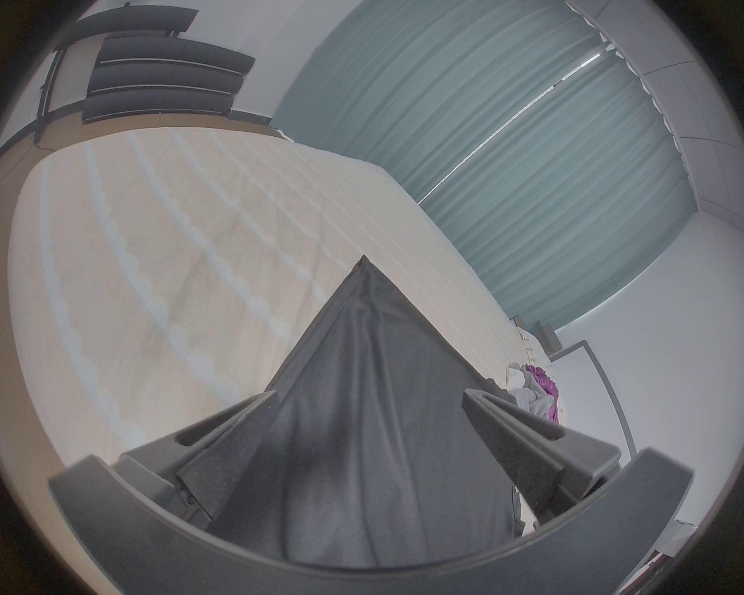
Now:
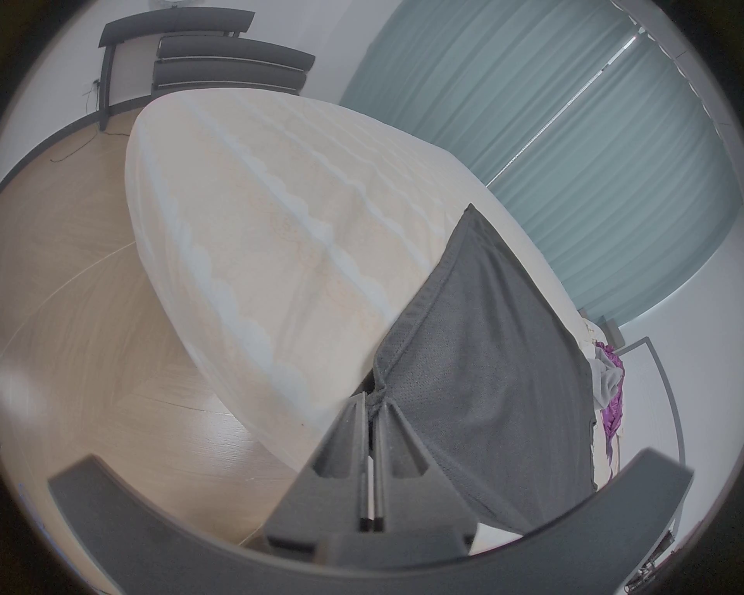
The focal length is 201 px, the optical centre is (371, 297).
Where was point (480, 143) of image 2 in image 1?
[418, 155]
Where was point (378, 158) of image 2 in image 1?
[235, 217]
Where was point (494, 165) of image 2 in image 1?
[431, 177]
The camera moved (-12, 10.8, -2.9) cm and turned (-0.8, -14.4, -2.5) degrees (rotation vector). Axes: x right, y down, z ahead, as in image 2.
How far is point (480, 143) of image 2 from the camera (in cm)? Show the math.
Match in image 1: (418, 155)
Lens distortion: too large to triangulate
Estimated depth ~ 115.5 cm
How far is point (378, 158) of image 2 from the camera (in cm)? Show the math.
Match in image 1: (235, 217)
Lens distortion: too large to triangulate
Estimated depth ~ 27.8 cm
